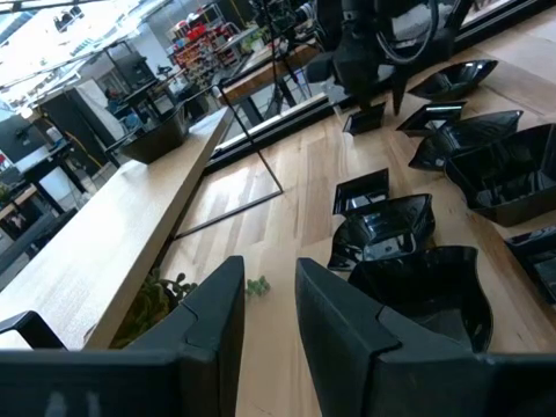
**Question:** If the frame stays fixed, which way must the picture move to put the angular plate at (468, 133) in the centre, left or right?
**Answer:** Left

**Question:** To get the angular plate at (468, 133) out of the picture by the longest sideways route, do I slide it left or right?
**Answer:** Left

